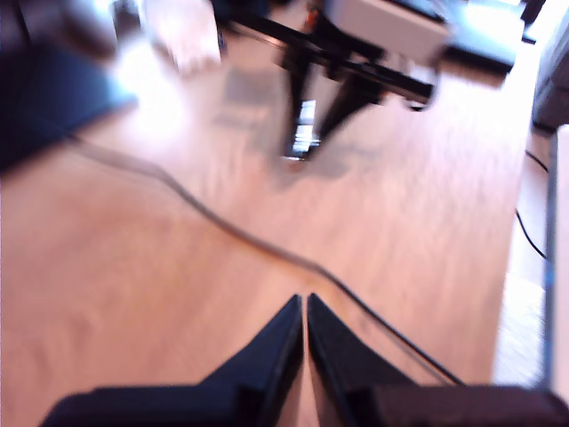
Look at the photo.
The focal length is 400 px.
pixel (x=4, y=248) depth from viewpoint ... 0.319m
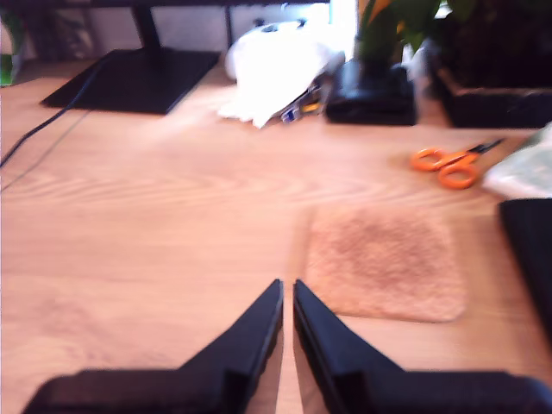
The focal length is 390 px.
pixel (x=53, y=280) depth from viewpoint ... 0.281m
